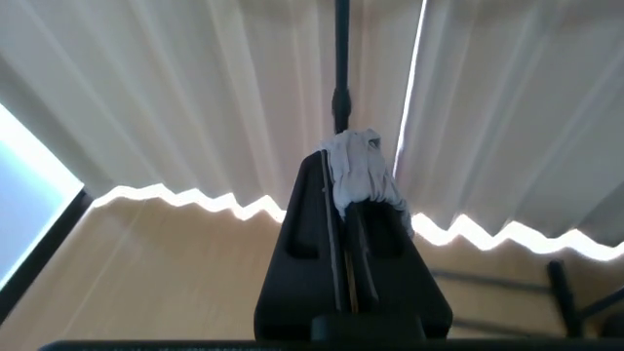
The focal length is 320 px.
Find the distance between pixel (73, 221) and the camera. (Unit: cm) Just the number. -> 146.3
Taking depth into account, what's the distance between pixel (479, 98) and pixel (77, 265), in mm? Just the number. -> 1607
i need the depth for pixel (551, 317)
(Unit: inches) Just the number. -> 41.3
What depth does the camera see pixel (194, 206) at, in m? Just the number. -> 1.477
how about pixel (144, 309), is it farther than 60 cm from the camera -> Yes
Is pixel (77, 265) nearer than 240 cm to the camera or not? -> Yes
